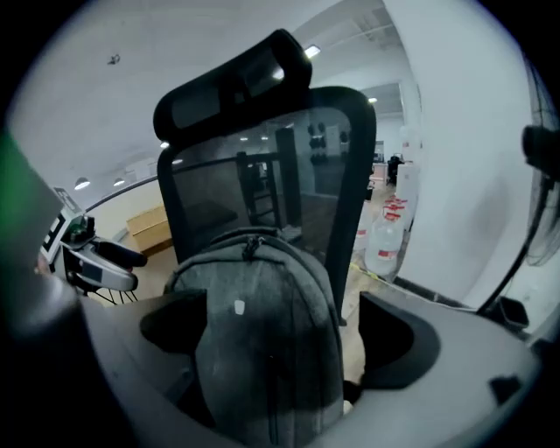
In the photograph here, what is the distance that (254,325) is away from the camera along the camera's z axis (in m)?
0.162

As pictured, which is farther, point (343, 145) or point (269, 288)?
point (343, 145)

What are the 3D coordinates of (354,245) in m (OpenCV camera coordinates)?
(0.751, 0.204, 1.254)

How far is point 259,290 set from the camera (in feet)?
0.574

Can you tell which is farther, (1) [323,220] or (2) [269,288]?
(1) [323,220]

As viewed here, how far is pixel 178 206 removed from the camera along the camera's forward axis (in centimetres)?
29.4

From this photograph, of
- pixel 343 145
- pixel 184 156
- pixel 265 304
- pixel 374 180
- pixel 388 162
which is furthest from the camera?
pixel 374 180

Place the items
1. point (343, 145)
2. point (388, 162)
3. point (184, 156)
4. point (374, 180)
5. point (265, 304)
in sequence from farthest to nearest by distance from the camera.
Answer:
point (374, 180), point (388, 162), point (184, 156), point (343, 145), point (265, 304)

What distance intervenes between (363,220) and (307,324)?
130.4 cm

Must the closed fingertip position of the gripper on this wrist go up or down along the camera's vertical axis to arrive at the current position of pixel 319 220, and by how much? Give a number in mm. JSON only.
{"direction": "up", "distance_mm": 63}

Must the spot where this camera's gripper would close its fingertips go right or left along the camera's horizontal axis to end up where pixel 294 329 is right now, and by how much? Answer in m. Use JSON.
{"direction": "right", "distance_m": 0.021}

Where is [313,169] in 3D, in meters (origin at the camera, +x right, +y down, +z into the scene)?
(0.055, -0.098, 0.217)

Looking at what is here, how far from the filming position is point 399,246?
0.815 m

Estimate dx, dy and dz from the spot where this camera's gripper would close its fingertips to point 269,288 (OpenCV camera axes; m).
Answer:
(-0.010, 0.031, 0.060)

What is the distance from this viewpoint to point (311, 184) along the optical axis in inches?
8.89

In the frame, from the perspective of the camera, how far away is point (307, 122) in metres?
0.196

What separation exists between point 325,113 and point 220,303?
1.212ft

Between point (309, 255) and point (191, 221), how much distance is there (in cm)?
29.6

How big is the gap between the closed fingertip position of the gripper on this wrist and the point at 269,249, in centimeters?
7.3

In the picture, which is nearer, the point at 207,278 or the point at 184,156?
the point at 207,278

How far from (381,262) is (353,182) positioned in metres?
1.025

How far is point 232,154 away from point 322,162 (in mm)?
184

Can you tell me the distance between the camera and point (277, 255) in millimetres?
163

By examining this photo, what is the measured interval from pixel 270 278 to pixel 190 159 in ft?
1.072

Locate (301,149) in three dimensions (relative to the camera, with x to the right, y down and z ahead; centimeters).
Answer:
(3.4, -13.5, 21.3)

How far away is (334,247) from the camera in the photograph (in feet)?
0.703

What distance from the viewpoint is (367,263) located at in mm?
1013
